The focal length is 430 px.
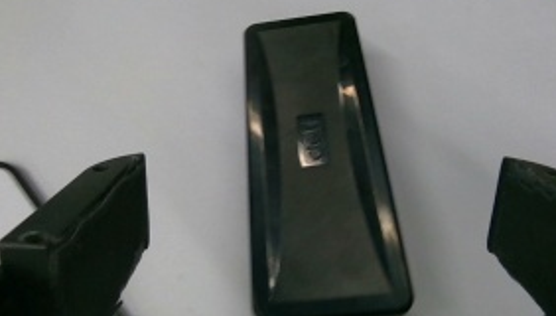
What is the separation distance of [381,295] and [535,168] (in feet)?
0.20

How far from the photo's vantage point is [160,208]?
7.07 inches

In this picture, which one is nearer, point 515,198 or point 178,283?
point 515,198

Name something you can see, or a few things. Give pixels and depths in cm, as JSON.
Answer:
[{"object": "black eraser", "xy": [322, 174], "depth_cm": 14.7}]

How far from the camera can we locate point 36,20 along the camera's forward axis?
0.801ft

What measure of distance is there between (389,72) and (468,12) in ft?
0.17

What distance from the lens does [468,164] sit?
0.561 feet

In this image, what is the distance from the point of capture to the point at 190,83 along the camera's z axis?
207mm

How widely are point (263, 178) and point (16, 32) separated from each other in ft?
0.62

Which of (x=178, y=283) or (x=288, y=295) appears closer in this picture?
(x=288, y=295)

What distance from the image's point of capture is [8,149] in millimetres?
204

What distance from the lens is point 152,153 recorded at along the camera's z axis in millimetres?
192

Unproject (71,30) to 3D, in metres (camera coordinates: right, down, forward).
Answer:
(-0.115, -0.071, 0.236)

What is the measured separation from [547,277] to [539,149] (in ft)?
0.35

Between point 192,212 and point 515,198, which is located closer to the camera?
point 515,198

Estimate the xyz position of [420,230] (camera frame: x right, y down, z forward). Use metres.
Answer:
(0.054, 0.027, 0.162)

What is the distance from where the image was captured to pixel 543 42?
0.19m

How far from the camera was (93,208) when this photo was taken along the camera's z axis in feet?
0.24
